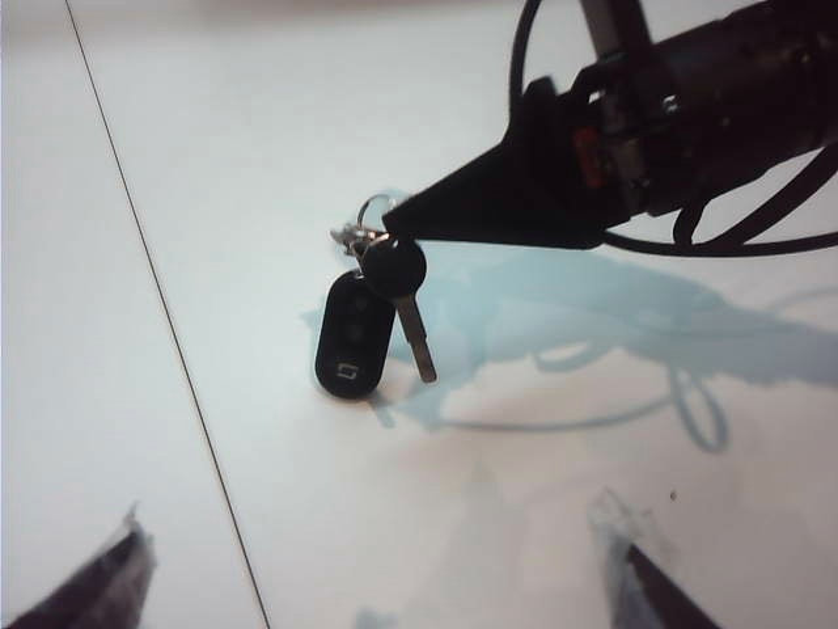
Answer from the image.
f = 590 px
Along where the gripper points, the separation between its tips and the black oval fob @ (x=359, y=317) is 0.190m.
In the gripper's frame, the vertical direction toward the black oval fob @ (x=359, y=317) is down.
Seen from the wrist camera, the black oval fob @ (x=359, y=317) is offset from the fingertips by 0.027m left.
